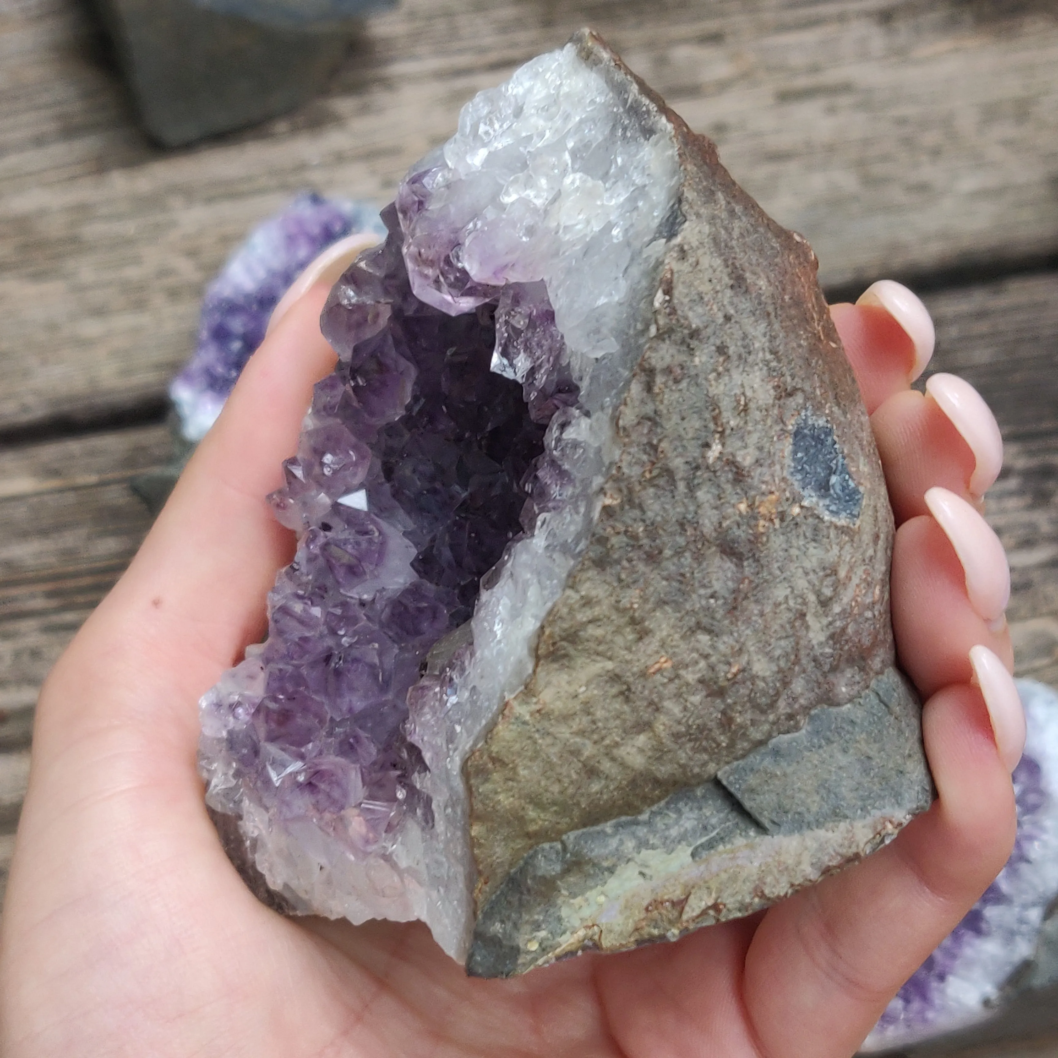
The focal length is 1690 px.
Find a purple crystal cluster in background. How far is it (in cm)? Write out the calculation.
Pixel: (256, 299)
Endpoints: (178, 414), (326, 200)
Size in the image = √((326 - 178)² + (414 - 200)²) = 260 px
Physical size ≈ 4.9 cm
Distance = focal length × physical size / size in the image = 1690 × 4.9 / 260 = 31.9 cm
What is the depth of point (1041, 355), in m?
0.323
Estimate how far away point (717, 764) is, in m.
0.196
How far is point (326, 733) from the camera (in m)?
0.213
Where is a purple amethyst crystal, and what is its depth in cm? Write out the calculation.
Pixel: (568, 554)
Endpoints: (530, 967), (613, 59)
Size in the image = √((613 - 530)² + (967 - 59)²) = 912 px
Physical size ≈ 10.5 cm
Distance = focal length × physical size / size in the image = 1690 × 10.5 / 912 = 19.5 cm
